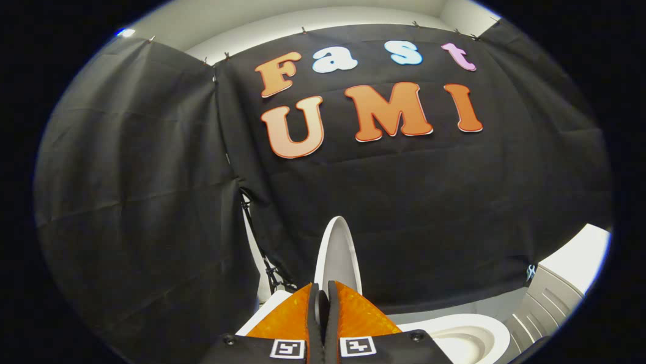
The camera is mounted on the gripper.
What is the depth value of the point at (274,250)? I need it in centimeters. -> The camera is 129.7 cm from the point at (274,250).
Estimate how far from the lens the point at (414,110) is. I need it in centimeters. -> It's about 86.5 cm away.
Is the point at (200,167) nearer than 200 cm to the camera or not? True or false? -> true
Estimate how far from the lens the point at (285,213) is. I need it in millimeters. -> That's 1214 mm.
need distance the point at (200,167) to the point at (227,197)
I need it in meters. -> Just about 0.264 m.
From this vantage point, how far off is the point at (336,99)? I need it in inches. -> Looks like 38.1 in.
